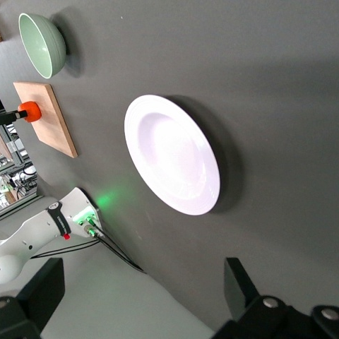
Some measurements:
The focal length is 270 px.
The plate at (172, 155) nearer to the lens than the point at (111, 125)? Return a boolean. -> true
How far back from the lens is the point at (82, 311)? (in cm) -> 85.3
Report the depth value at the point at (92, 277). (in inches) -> 37.5
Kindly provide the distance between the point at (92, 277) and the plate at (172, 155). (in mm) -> 686
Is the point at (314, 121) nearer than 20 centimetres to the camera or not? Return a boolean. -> false
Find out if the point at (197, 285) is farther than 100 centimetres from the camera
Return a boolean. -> false
